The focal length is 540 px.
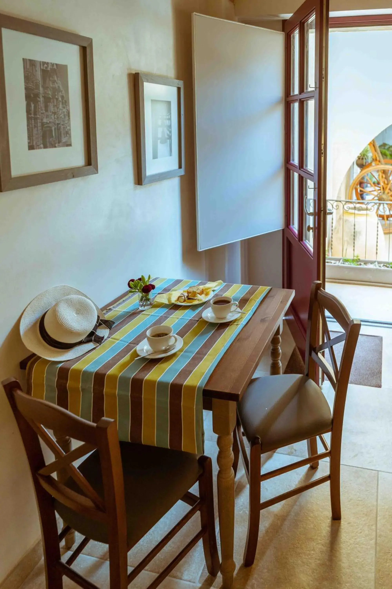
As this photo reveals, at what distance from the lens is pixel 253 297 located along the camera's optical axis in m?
2.20

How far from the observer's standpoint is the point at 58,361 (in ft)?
5.41

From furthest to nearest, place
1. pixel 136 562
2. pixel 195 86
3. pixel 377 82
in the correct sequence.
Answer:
pixel 377 82 > pixel 195 86 > pixel 136 562

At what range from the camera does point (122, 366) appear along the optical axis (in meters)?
1.61

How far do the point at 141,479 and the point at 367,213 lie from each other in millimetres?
4282

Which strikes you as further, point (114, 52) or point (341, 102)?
point (341, 102)

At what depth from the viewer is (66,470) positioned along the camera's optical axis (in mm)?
1642

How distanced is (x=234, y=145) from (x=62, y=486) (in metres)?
2.30

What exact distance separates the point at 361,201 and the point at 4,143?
13.5 feet

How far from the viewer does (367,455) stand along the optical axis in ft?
7.70

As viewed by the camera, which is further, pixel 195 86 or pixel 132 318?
pixel 195 86

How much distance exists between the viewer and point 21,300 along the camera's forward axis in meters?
1.68

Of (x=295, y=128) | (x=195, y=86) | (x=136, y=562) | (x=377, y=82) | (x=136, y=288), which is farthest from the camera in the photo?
(x=377, y=82)

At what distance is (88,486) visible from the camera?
1.27 meters

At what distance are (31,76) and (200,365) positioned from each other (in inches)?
39.8

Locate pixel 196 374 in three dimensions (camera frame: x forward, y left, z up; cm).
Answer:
(155, 0, -23)

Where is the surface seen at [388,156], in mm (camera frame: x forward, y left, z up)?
(7727, -2774, 1988)

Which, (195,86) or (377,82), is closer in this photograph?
(195,86)

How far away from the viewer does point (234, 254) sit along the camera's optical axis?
358 centimetres

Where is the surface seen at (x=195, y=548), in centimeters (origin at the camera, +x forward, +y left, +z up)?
(186, 0, -88)

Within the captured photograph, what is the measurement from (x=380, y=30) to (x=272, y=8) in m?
1.11

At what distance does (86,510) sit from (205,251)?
2.22 m

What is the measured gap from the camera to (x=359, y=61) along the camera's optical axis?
18.6 ft
